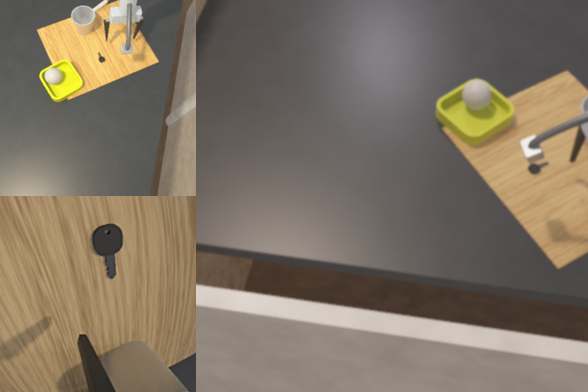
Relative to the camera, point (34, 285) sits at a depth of 0.150 m.
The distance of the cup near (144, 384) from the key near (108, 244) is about 0.119 m.
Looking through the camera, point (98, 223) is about 0.141 m away.
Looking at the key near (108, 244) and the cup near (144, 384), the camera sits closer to the key.
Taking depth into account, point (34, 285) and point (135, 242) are 0.083 m apart.
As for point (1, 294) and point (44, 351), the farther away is point (44, 351).
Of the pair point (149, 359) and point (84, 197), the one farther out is point (149, 359).
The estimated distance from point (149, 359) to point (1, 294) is 0.147 m.
